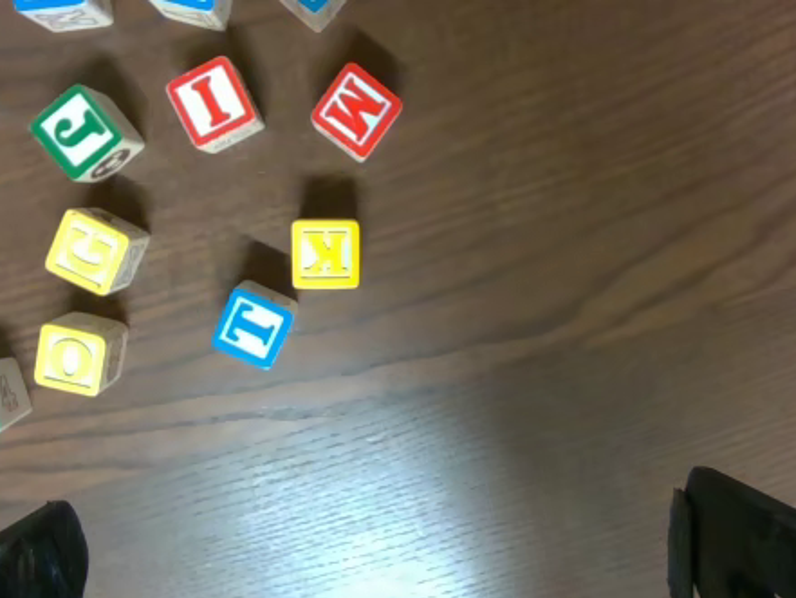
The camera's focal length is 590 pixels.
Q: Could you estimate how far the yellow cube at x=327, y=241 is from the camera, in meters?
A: About 0.263 meters from the camera.
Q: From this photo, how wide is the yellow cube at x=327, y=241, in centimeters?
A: Something like 3.0 centimeters.
